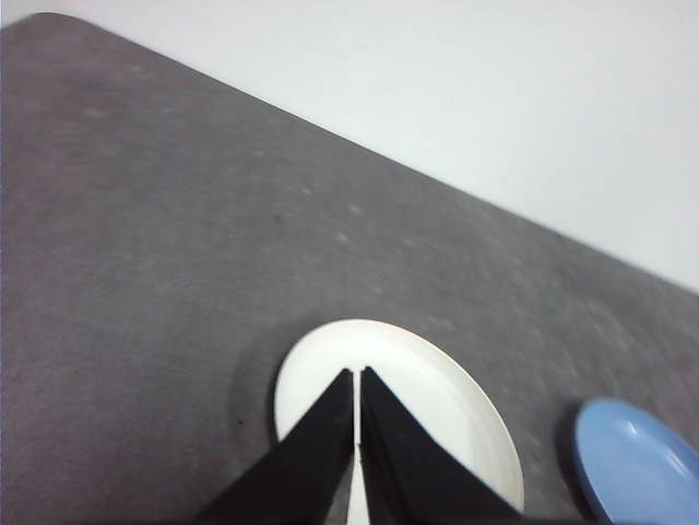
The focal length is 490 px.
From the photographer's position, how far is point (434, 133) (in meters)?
0.767

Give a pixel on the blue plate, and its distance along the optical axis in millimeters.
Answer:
(639, 465), 491 millimeters

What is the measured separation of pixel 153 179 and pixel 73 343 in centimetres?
20.6

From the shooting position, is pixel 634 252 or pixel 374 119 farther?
pixel 634 252

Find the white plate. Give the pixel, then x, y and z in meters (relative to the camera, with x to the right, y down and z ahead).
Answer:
[415,383], at (0.050, 0.104, 0.429)

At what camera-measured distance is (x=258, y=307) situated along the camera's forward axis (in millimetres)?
417

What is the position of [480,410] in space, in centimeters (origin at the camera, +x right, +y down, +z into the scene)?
(10.4, 12.5, 42.2)

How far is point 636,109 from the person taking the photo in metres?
0.767

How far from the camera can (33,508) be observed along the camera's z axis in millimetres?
245

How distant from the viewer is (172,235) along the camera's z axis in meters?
0.432

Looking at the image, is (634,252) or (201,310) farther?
(634,252)

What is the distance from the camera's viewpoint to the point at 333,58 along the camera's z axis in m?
0.688

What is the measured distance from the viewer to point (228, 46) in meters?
0.670

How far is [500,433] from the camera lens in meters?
0.407

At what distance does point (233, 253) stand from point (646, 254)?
0.833 m

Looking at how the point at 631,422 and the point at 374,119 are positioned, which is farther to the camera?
the point at 374,119

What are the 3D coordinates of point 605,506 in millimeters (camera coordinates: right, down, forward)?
(211, 207, 423)

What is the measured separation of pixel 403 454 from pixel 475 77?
2.369 feet

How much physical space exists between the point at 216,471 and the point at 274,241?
243 millimetres
